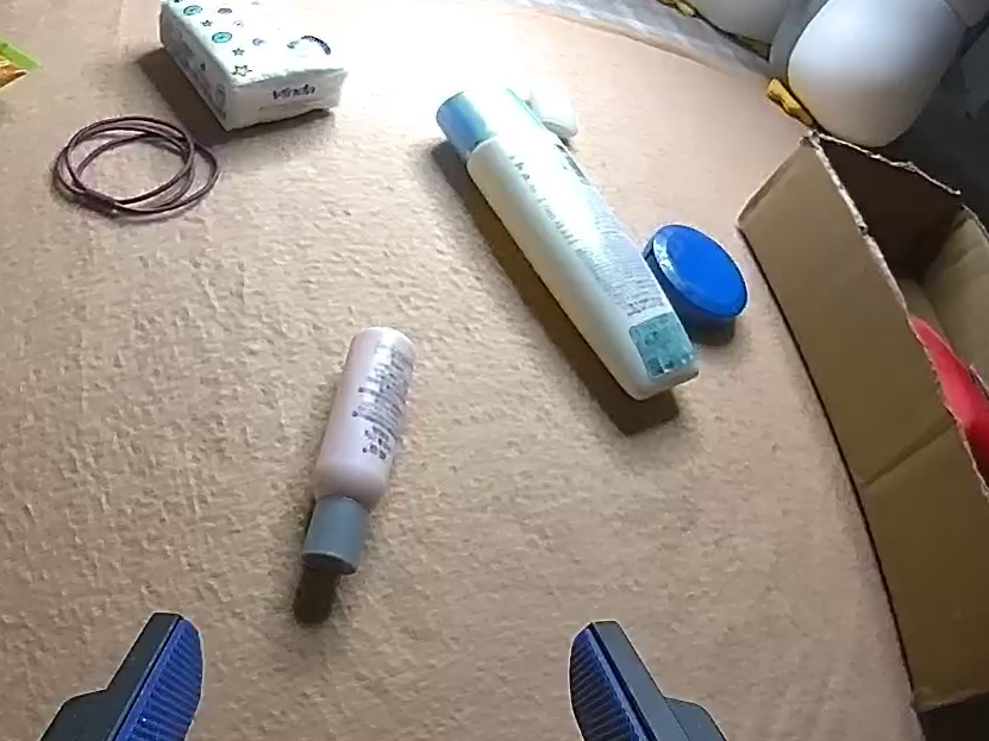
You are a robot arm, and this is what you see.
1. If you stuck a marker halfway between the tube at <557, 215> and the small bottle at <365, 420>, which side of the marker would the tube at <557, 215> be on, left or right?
Right.
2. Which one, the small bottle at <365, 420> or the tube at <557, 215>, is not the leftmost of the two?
The tube.
